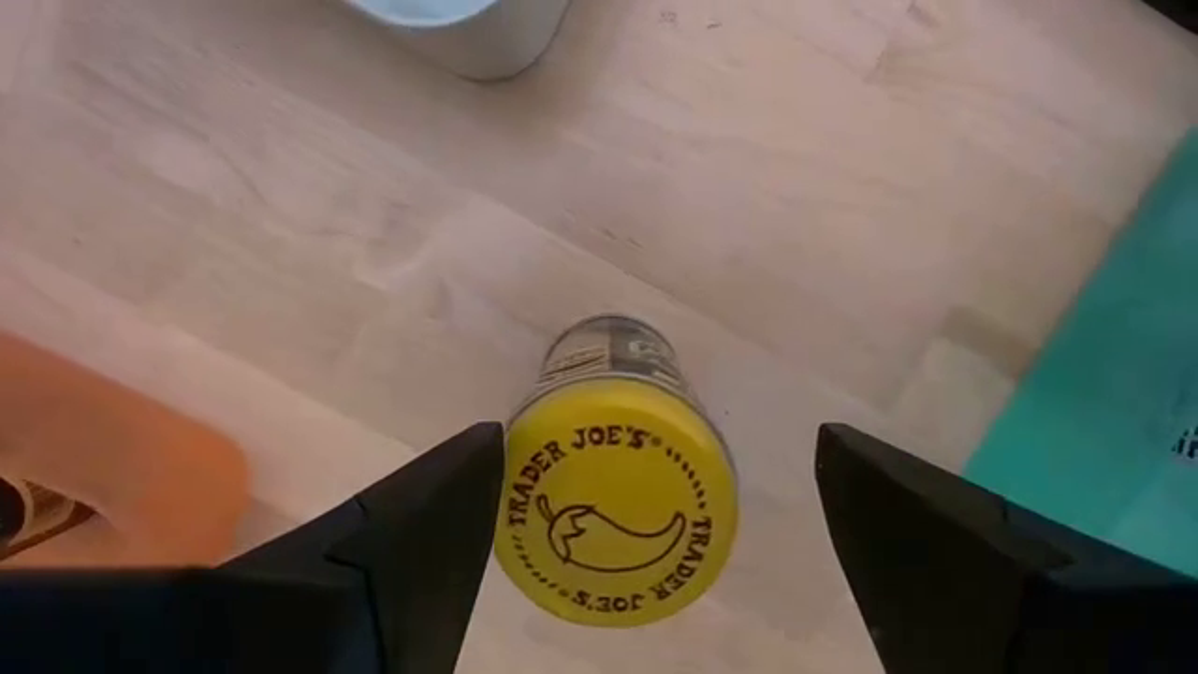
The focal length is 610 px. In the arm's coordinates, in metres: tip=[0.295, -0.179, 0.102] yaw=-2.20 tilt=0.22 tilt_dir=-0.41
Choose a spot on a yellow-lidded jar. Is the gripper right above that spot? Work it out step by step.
Yellow-lidded jar: pixel (614, 495)
Spot straight below the gripper: (662, 443)
Gap right in the picture ≈ -0.009 m
Gap up in the picture ≈ -0.009 m
Picture right, in the arm's axes = (cos(yaw), sin(yaw)) = (cos(-2.20), sin(-2.20)) = (-0.589, -0.808)
Picture up, in the arm's axes = (-sin(yaw), cos(yaw)) = (0.808, -0.589)
Move = gap right × picture right + gap up × picture up = -0.009 × (-0.589, -0.808) + (-0.009) × (0.808, -0.589) = (-0.002, 0.013) m
Goal = tip + move = (0.295, -0.179) + (-0.002, 0.013) = (0.293, -0.166) m
Distance to move = √((-0.002)² + 0.013²) = 0.013 m
Lined up (within 0.02 m)? 0.013 < 0.02, so yes
